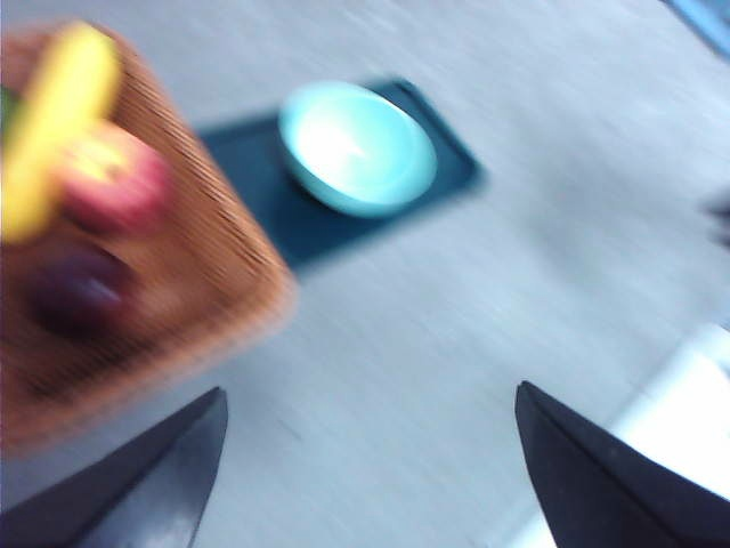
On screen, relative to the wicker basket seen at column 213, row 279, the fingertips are lower.
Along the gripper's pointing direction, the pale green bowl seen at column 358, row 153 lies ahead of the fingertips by 39.0 centimetres.
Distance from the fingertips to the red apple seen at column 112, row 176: 28.4 centimetres.
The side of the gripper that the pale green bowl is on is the left.
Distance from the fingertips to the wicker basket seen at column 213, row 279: 28.8 centimetres.
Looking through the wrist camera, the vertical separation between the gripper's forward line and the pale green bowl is 0.8 centimetres up.
